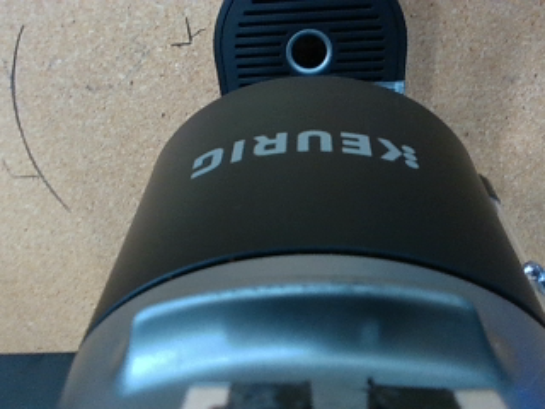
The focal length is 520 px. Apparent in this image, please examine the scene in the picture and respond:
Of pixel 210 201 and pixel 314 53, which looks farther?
pixel 314 53

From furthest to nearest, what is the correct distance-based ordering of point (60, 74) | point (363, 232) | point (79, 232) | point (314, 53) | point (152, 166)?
point (79, 232), point (152, 166), point (60, 74), point (314, 53), point (363, 232)

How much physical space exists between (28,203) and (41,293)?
4.53 inches

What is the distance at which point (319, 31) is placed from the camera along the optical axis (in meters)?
0.316

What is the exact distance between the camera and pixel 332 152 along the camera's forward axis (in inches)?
4.86

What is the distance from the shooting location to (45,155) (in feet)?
1.362

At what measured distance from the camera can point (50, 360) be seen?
56.9cm

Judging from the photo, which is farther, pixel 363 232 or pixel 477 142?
pixel 477 142

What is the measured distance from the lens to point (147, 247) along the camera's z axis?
117 mm

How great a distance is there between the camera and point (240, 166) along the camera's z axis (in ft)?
0.408

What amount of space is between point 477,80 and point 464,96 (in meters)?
0.013

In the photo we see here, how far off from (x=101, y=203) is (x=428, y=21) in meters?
0.292

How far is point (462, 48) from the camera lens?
0.349m

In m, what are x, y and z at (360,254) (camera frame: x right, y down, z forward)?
(0.015, 0.009, 0.097)

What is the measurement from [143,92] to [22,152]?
117mm

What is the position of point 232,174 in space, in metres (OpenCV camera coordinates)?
(-0.011, -0.007, 0.123)

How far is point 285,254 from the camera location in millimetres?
98

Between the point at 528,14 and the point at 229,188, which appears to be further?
the point at 528,14

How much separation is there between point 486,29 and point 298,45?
0.124 meters

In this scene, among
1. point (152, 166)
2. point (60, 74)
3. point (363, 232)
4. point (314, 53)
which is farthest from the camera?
point (152, 166)

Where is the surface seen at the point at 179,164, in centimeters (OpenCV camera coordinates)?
(-2.8, -1.1, 14.2)

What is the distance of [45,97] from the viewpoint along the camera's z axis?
384mm

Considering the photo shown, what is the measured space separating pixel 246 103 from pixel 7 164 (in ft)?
1.129
